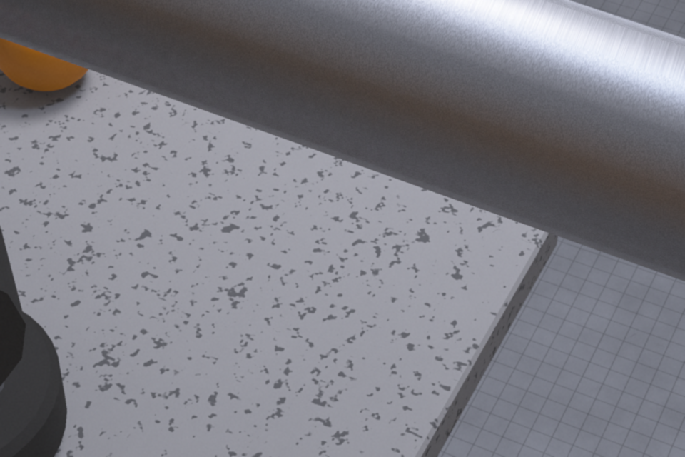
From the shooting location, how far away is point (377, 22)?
1.409 ft

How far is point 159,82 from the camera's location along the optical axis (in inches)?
18.02

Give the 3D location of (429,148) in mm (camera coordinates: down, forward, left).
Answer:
(-23, 435, -25)

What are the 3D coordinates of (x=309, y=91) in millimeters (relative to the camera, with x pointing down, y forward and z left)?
(-39, 438, 10)

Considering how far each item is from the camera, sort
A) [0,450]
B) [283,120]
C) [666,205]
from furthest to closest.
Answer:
[0,450]
[283,120]
[666,205]

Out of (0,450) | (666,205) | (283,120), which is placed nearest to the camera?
(666,205)

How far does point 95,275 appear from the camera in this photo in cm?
77.2

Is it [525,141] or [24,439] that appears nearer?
[525,141]

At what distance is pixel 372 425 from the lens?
2.315 ft

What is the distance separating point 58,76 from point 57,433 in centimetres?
24.7

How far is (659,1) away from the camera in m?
2.113

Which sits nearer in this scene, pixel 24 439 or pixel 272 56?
pixel 272 56

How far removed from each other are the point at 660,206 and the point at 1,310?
28.4 cm

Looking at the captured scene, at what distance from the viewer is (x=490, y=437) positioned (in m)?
1.558

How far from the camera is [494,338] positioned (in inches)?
29.98

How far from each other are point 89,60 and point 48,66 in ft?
1.296

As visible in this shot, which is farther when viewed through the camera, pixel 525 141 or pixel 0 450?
pixel 0 450

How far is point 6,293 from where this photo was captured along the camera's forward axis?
590 mm

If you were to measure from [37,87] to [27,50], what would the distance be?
0.027 meters

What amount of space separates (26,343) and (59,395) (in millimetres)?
31

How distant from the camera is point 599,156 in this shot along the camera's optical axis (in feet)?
1.383

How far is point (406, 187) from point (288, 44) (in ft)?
1.294

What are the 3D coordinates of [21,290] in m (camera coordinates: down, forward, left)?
(0.031, 0.765, 0.162)
